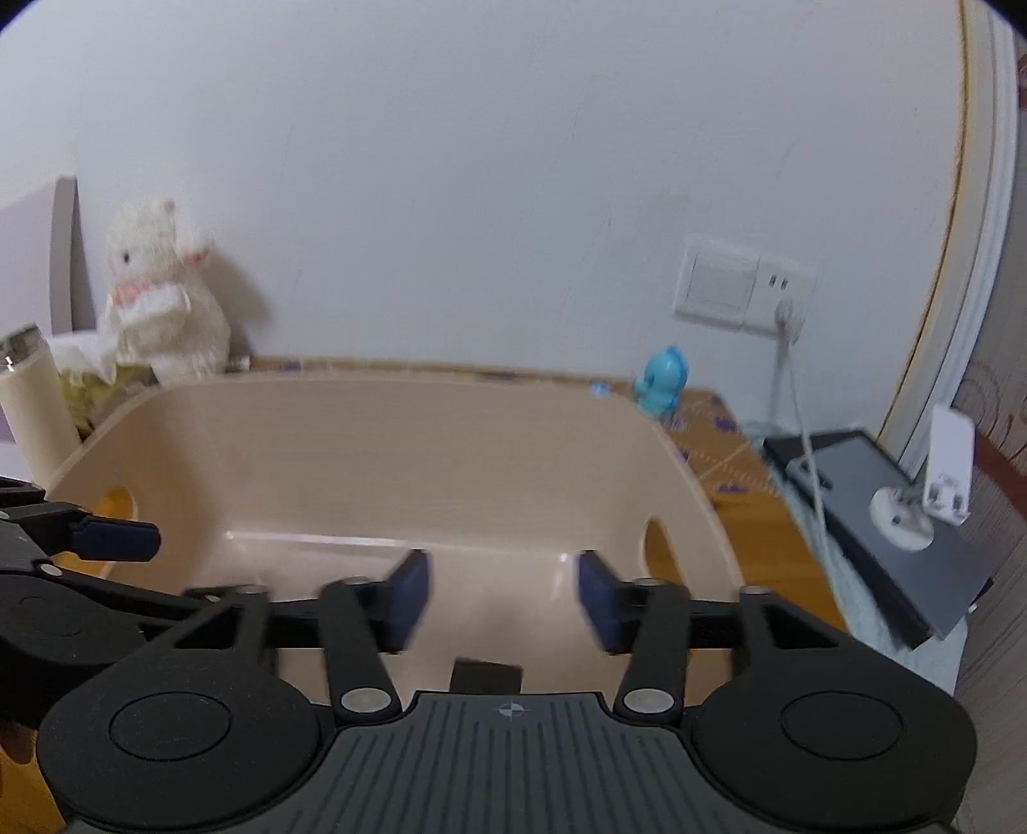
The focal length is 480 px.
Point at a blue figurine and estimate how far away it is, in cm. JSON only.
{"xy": [661, 383], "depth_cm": 45.6}
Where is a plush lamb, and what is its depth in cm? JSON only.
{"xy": [165, 319], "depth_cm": 37.3}
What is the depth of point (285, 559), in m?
0.284
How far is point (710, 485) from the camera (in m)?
0.389
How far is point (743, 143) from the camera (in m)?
0.378
